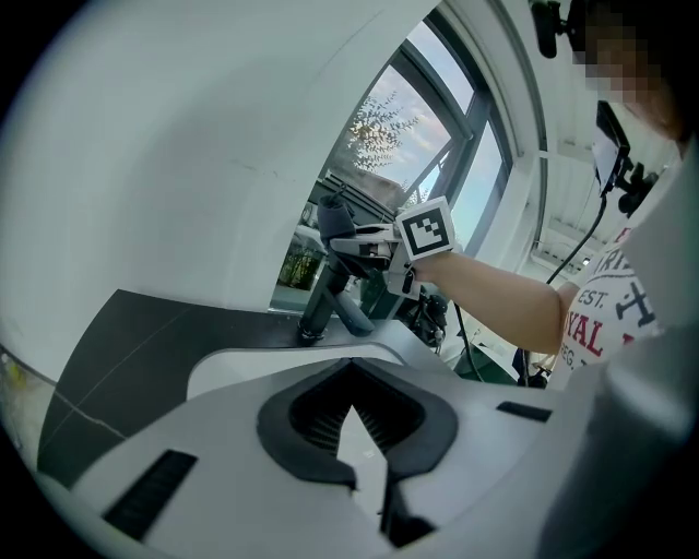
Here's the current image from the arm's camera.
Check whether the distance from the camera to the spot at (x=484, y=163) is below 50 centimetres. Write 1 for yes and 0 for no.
0
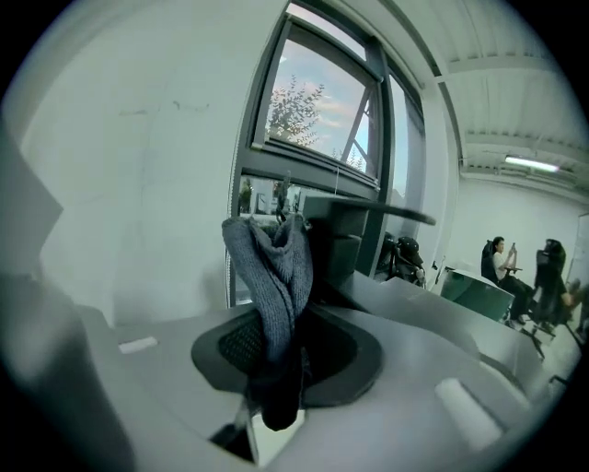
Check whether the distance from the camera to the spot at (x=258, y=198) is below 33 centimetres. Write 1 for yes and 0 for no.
0
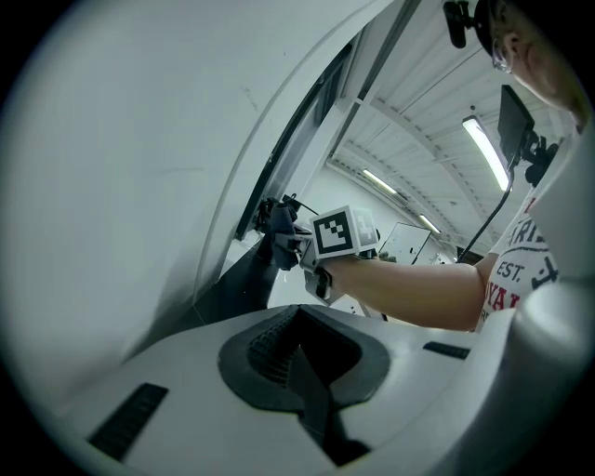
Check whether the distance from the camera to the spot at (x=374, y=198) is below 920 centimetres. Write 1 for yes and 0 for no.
1
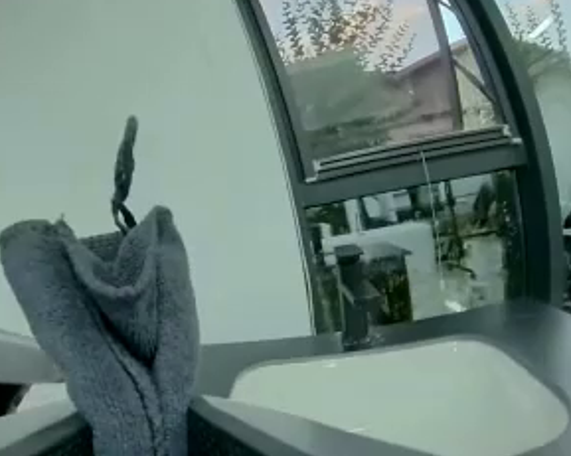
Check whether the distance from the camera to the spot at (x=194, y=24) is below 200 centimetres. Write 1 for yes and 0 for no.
1
